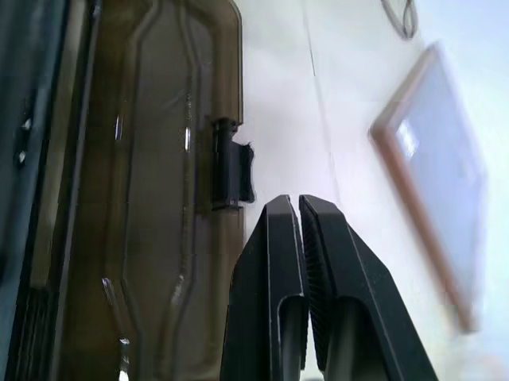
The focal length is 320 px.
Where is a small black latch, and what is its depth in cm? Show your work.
Location: (232, 186)
Edges: (233, 120), (233, 208)
Apparent size = 208 - 120 = 88 px
Real size ~ 5.3 cm
Depth = focal length * real size / apparent size = 320 * 5.3 / 88 = 19.3 cm
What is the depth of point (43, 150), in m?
0.108
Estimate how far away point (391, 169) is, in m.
0.357
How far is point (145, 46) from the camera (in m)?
0.168
